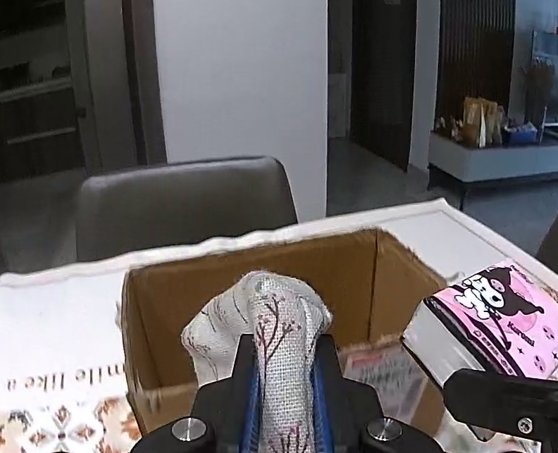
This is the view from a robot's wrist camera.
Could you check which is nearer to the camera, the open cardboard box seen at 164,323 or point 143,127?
open cardboard box seen at 164,323
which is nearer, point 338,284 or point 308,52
point 338,284
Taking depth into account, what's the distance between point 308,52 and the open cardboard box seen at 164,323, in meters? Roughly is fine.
1.3
